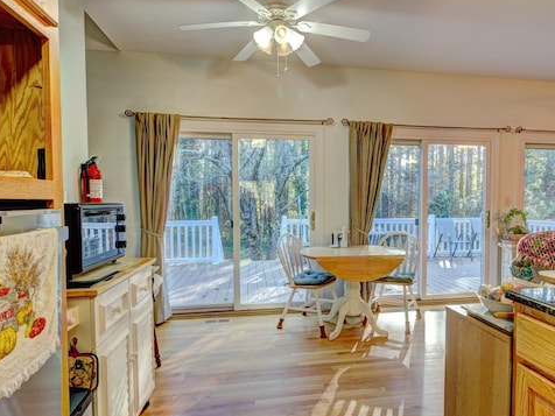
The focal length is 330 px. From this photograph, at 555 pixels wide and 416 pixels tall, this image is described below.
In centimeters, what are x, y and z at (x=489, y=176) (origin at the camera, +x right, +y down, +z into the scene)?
(255, -38, 370)

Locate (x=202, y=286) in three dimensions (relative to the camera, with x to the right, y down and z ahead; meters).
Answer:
(-0.82, 0.88, 3.78)

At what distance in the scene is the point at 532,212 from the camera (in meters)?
3.77

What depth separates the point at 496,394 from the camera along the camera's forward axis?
3.63 feet

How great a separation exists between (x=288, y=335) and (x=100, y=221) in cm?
190

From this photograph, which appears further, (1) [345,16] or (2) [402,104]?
(2) [402,104]

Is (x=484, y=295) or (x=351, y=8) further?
(x=351, y=8)

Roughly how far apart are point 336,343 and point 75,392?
1.96m

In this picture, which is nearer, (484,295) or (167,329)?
(484,295)

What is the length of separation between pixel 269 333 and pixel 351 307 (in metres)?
0.79

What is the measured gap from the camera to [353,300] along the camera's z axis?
299 cm

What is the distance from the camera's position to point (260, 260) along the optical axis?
370 cm

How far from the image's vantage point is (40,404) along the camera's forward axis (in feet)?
2.85

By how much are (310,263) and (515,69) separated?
10.1ft

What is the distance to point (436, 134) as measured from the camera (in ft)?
11.9

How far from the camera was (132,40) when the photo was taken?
3133 mm

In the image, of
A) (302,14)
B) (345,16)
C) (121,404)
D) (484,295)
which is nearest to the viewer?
(484,295)

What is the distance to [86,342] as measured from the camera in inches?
56.6

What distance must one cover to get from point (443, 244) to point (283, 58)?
2.79m

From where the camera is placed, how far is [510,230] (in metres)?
3.59

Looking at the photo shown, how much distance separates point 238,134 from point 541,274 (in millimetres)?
2904

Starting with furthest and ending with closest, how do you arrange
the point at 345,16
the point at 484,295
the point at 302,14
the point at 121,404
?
the point at 345,16, the point at 302,14, the point at 121,404, the point at 484,295

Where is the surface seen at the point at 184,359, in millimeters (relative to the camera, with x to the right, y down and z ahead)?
(-707, 1185, 2628)
